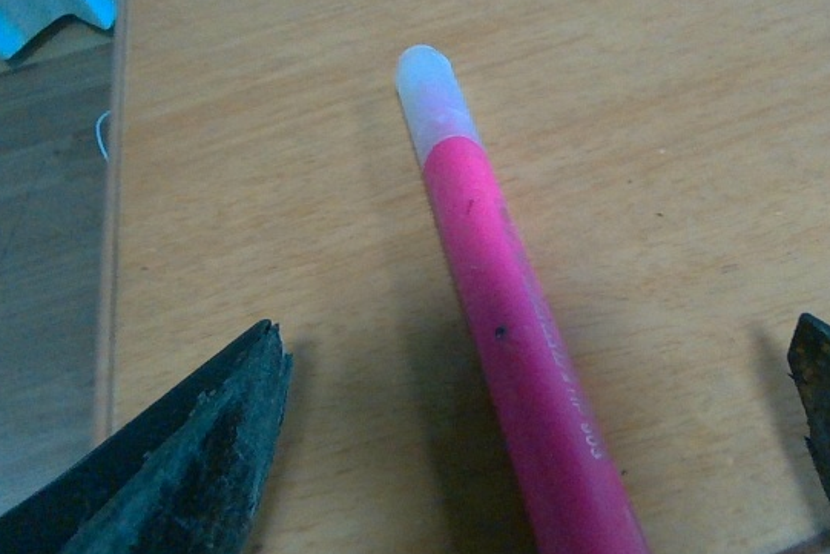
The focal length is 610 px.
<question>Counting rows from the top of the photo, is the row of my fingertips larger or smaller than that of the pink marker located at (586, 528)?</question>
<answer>Smaller.</answer>
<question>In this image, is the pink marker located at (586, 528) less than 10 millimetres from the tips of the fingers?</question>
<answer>No.</answer>
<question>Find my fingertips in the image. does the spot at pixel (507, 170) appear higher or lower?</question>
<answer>Higher.</answer>
